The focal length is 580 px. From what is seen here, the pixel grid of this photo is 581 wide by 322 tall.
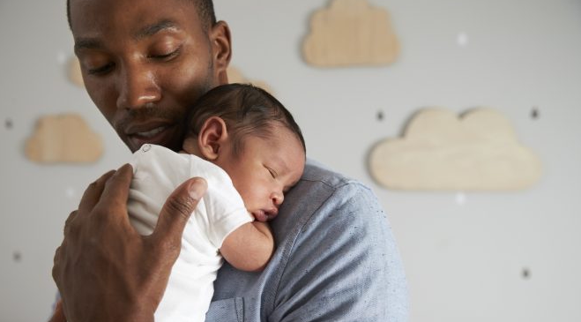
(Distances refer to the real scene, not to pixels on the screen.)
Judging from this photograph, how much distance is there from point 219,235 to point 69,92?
1.93 metres

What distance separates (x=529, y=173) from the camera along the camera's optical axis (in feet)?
6.79

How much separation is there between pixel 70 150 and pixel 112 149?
0.19 m

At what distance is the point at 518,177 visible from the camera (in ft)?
6.82

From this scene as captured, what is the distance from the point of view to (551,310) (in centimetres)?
210

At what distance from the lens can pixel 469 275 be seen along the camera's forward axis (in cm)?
215

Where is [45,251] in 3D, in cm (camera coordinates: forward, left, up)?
(245, 105, -39)

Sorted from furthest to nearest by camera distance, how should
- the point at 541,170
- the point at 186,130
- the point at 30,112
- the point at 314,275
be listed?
the point at 30,112
the point at 541,170
the point at 186,130
the point at 314,275

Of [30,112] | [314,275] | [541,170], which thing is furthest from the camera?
[30,112]

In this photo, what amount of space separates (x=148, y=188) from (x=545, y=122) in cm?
173

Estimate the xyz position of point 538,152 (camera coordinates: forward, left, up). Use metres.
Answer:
(2.07, -0.89, 0.03)

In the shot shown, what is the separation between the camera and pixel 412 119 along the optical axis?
213 cm

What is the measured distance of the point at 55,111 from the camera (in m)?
2.42

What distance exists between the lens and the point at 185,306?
0.73 m

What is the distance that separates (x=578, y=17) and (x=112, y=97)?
177 centimetres

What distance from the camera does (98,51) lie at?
909mm

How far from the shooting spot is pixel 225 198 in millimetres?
731

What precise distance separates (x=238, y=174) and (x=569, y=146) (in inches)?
64.6

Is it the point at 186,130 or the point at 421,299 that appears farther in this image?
the point at 421,299

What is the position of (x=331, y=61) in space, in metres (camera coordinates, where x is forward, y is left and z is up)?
(2.18, -0.16, 0.38)

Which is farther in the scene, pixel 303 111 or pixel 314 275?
pixel 303 111

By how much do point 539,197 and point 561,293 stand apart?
36 cm

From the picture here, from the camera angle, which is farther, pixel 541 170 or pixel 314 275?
pixel 541 170
